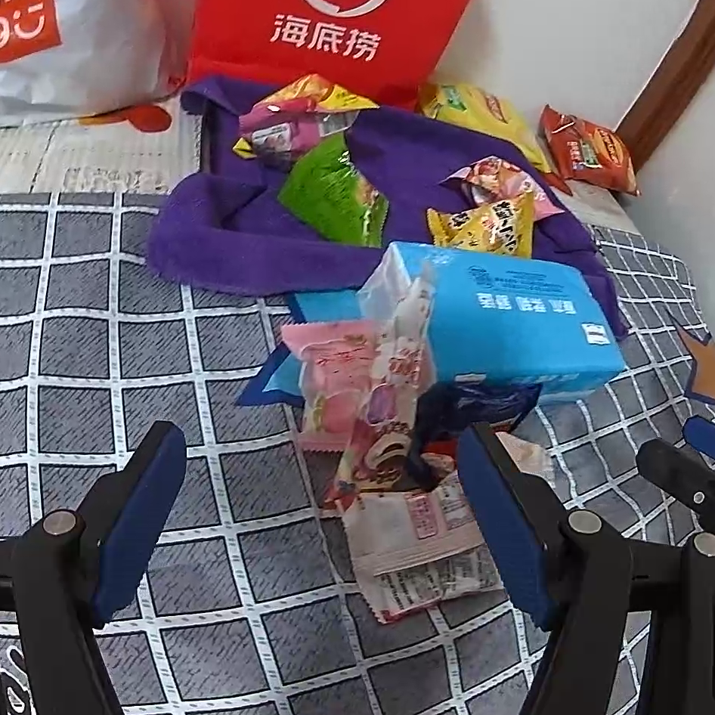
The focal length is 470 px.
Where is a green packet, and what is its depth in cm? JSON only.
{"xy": [327, 193], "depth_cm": 28.8}
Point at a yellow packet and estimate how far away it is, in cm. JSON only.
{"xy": [495, 228], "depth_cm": 32.1}
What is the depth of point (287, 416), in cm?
22.7
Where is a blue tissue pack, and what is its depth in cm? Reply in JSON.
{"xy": [508, 320], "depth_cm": 23.6}
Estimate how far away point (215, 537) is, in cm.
18.1
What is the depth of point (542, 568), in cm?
6.4
